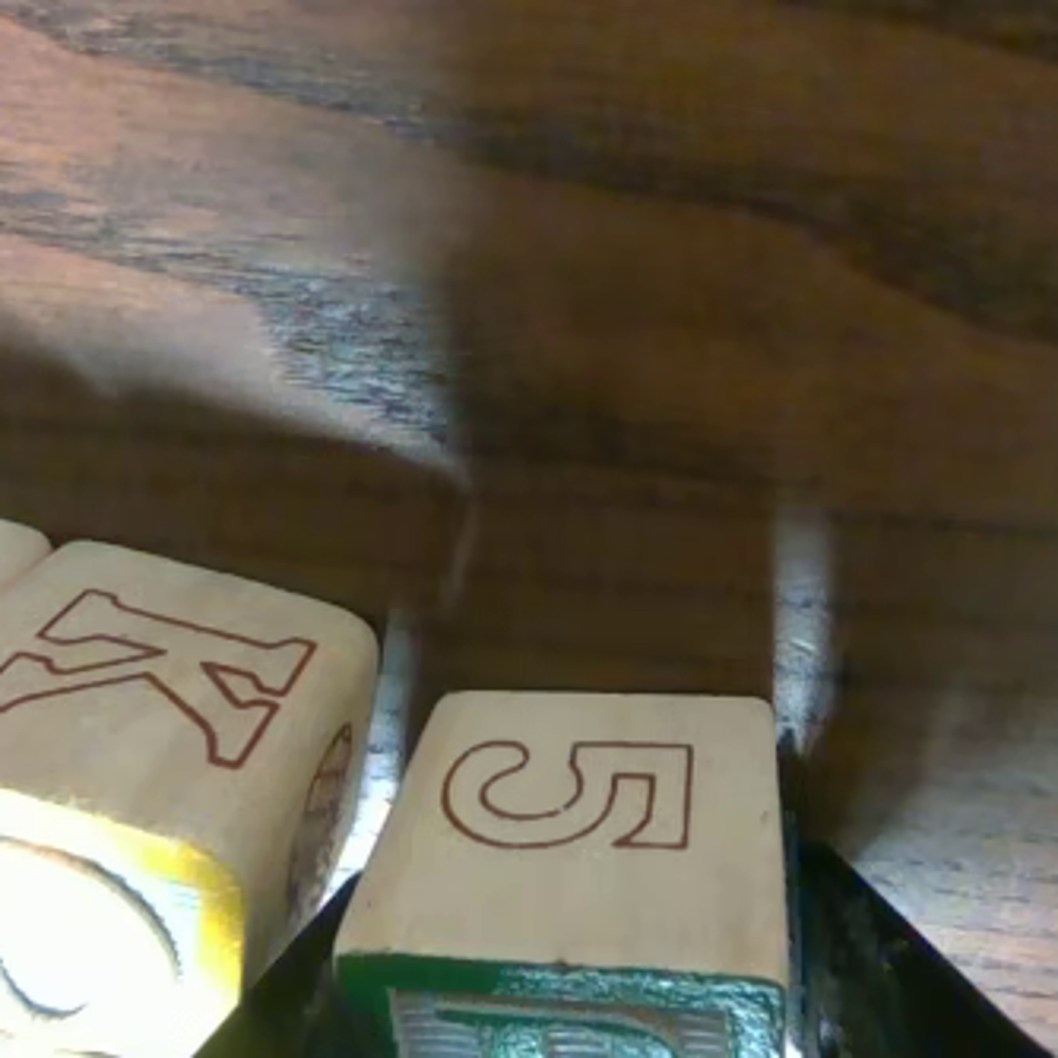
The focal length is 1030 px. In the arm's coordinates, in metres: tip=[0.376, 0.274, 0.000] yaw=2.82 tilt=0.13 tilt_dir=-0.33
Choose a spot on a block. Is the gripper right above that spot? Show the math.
Block: at (562, 955)
Spot straight below the gripper: (573, 880)
Error right in the image ≈ 0.003 m
Error up in the image ≈ 0.020 m, ignoring height (the point only appears below the landing spot because of the viewpoint)
Image right, in the arm's axes = (cos(yaw), sin(yaw)) = (cos(2.82), sin(2.82)) = (-0.949, 0.316)
Image up, in the arm's axes = (-sin(yaw), cos(yaw)) = (-0.316, -0.949)
Move = error right × image right + error up × image up = 0.003 × (-0.949, 0.316) + 0.020 × (-0.316, -0.949) = (-0.009, -0.018) m
Target = tip + move = (0.376, 0.274) + (-0.009, -0.018) = (0.367, 0.256) m
Distance to move = √((-0.009)² + (-0.018)²) = 0.02012 m
Lined up (within 0.02 m)? 0.02012 ≥ 0.02, so no
